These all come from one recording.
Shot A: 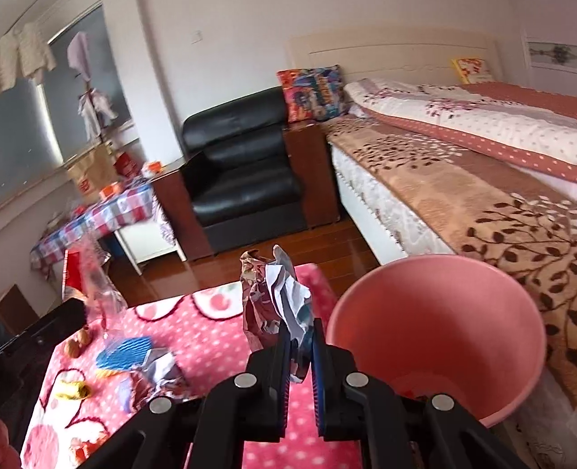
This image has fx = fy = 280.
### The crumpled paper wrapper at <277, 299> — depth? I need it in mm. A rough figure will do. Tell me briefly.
Depth: 118mm.

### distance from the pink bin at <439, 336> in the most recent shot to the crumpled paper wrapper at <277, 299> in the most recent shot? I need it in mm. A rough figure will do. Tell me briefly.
approx 338mm

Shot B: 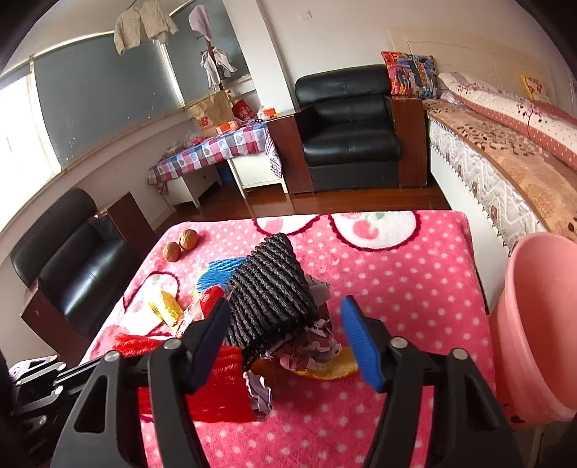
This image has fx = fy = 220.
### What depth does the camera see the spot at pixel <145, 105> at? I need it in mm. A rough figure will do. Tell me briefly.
Close to 1525mm.

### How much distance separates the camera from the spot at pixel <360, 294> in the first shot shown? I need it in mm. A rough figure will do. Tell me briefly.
Looks like 301mm.

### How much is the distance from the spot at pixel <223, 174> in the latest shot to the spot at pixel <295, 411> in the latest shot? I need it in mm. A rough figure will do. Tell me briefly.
Roughly 2245mm.

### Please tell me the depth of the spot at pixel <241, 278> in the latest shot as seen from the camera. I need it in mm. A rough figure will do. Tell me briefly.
Looks like 171mm.

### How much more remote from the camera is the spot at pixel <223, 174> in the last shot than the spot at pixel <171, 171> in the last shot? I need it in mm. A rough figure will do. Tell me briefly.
Approximately 468mm.

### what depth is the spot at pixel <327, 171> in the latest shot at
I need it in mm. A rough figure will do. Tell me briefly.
About 1275mm.

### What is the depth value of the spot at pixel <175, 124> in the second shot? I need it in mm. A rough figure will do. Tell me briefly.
The depth is 1903mm.

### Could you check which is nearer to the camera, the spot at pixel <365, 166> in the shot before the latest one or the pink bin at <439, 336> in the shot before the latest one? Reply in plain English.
The pink bin at <439, 336> in the shot before the latest one.

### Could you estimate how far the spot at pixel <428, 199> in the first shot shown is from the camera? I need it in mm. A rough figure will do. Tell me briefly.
I'd estimate 499mm.

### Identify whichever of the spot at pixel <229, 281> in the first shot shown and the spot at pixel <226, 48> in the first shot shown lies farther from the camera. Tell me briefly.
the spot at pixel <226, 48> in the first shot shown

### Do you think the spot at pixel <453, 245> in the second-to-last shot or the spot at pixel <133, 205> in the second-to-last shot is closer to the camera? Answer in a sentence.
The spot at pixel <453, 245> in the second-to-last shot is nearer the lens.

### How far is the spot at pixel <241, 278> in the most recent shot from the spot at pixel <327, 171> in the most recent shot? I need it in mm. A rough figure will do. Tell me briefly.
Around 1231mm.

